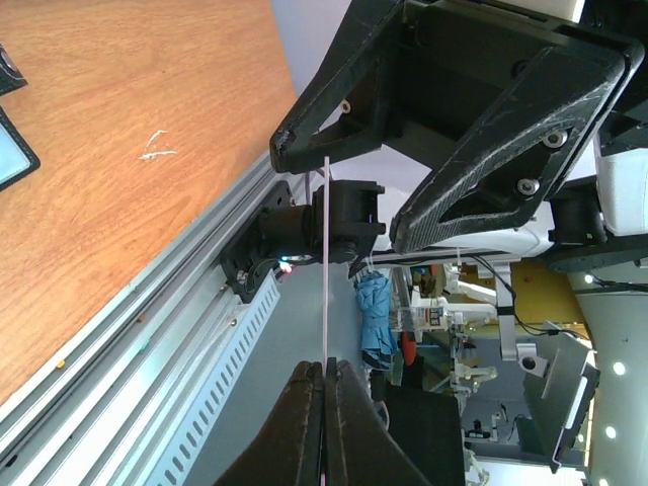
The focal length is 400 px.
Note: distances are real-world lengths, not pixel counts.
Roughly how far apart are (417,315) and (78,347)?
2.922ft

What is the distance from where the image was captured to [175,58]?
37.9cm

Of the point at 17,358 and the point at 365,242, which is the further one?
the point at 365,242

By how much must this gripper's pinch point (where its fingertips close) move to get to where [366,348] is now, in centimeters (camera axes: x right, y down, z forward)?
(9.5, 19.6, 74.4)

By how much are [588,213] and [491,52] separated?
355 mm

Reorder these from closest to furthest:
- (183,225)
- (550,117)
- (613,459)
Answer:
(550,117), (183,225), (613,459)

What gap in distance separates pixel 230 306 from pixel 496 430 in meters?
3.561

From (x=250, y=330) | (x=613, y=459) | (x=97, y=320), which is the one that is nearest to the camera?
(x=97, y=320)

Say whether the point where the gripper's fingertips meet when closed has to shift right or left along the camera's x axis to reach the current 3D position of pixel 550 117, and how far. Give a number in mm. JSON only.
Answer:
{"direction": "right", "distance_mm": 66}

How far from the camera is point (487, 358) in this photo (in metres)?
3.476

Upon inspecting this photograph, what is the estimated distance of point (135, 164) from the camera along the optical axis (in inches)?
12.65

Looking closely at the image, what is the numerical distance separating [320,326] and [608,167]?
18.81 inches

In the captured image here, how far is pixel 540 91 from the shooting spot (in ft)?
0.382

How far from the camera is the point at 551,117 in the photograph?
0.374ft

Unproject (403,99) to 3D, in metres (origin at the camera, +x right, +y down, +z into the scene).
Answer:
(0.038, -0.064, 0.181)

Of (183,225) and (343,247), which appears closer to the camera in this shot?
(183,225)

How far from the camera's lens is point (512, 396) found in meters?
3.271

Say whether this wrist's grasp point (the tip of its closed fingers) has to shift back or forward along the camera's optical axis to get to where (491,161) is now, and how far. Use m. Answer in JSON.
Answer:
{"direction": "forward", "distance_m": 0.020}

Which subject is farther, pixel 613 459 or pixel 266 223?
pixel 613 459

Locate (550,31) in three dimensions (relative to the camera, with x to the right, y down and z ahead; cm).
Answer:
(7.6, -6.9, 12.9)

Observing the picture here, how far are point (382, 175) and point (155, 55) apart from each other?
49.1 centimetres

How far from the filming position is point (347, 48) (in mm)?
142

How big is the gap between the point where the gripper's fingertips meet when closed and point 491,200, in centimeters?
9.9

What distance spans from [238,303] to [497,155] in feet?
1.198

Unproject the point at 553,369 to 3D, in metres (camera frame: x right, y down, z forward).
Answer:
(0.419, 0.232, 0.707)

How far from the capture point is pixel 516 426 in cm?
318.0

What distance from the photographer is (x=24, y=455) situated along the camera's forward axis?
0.227m
